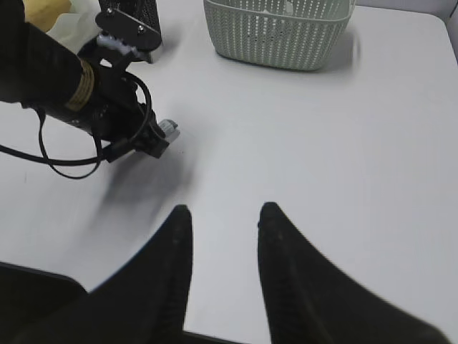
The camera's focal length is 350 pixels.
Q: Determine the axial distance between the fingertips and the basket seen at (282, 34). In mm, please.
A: approx. 374 mm
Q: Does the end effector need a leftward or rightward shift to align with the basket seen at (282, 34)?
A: right
